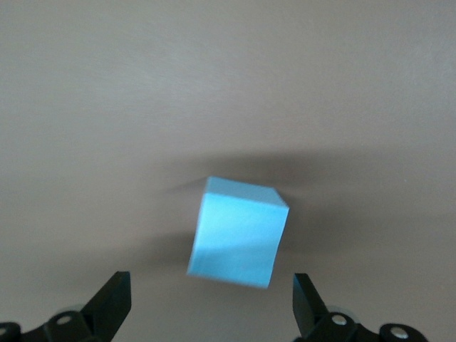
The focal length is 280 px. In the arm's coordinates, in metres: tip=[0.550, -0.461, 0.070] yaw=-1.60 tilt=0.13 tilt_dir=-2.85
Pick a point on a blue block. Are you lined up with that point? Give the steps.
Blue block: pixel (243, 215)
Going straight down, the gripper lands at: (213, 262)
Offset right in the picture ≈ 0.020 m
Offset up in the picture ≈ 0.032 m
Picture right, in the arm's axes = (cos(yaw), sin(yaw)) = (cos(-1.60), sin(-1.60)) = (-0.029, -1.000)
Picture up, in the arm's axes = (-sin(yaw), cos(yaw)) = (1.000, -0.029)
Move = offset right · picture right + offset up · picture up = 0.020 · (-0.029, -1.000) + 0.032 · (1.000, -0.029) = (0.031, -0.021) m
New position = tip + move = (0.550, -0.461) + (0.031, -0.021) = (0.581, -0.482) m
Length of the move = √(0.031² + (-0.021)²) = 0.037 m
Lined up (within 0.02 m)? 0.037 ≥ 0.02, so no
